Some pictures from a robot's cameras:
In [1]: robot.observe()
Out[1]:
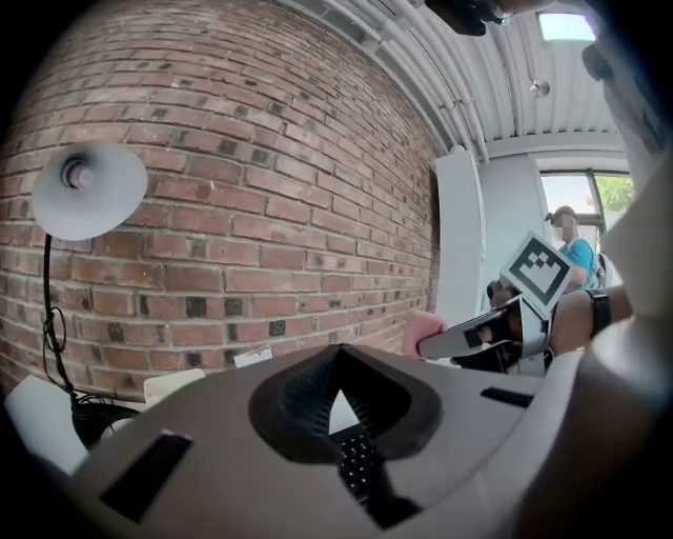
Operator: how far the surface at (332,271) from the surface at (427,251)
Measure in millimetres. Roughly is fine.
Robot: The surface at (427,251) lies at a distance from the surface at (332,271) of about 746 millimetres.
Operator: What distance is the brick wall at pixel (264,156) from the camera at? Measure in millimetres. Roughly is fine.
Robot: The brick wall at pixel (264,156) sits 311 millimetres from the camera.
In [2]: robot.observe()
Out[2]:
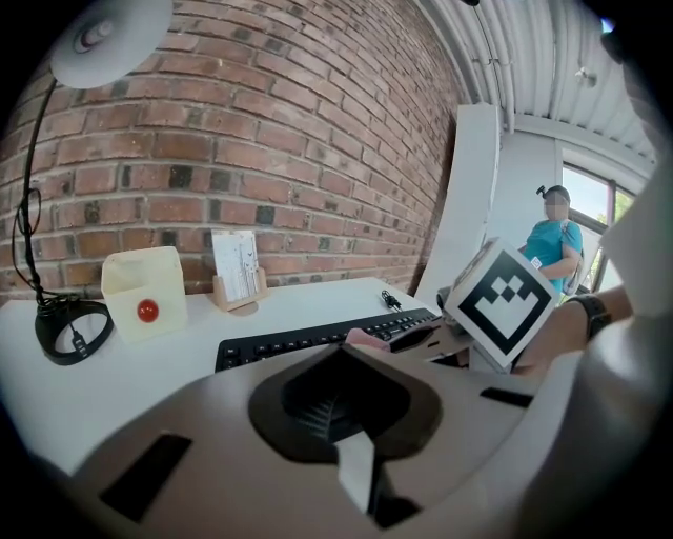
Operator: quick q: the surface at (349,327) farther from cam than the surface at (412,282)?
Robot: No
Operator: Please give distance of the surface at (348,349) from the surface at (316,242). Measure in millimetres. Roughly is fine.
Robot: The actual distance between the surface at (348,349) and the surface at (316,242) is close to 368 millimetres.
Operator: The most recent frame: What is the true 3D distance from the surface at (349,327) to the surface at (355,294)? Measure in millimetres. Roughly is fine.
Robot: distance from the surface at (349,327) to the surface at (355,294) is roughly 189 millimetres
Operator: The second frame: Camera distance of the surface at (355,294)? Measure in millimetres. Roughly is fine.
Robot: The estimated depth of the surface at (355,294) from the camera is 442 millimetres.
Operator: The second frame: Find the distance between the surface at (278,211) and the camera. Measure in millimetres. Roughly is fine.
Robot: The surface at (278,211) has a depth from the camera of 339 millimetres.
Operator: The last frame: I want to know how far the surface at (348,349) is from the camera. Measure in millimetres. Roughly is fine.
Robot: The distance between the lens and the surface at (348,349) is 98 millimetres.
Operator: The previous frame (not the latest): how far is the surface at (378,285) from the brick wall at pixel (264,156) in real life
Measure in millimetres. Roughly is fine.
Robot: A straight line from the brick wall at pixel (264,156) to the surface at (378,285) would be 545 millimetres long.
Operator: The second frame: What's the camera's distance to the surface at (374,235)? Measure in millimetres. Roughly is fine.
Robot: The camera depth at the surface at (374,235) is 590 millimetres.
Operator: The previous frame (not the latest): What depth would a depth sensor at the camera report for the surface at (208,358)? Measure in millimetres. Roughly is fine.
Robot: The distance between the lens and the surface at (208,358) is 258 millimetres.
